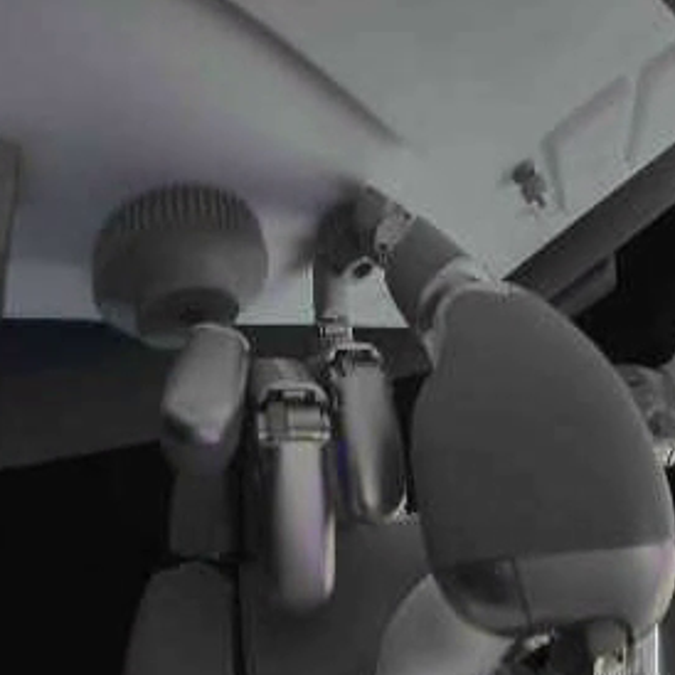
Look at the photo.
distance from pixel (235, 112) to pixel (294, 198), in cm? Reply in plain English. The Euclidean distance from pixel (235, 112) to pixel (294, 198) measures 3.8 cm.
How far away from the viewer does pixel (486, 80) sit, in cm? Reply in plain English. Seen from the camera, pixel (486, 80) lies at a depth of 8.6 cm.
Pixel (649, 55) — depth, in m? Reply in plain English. Pixel (649, 55) has a depth from the camera of 0.086 m.
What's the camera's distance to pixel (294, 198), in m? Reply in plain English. The range from the camera to pixel (294, 198) is 0.114 m.
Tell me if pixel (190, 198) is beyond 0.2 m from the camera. no
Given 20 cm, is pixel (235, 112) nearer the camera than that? yes
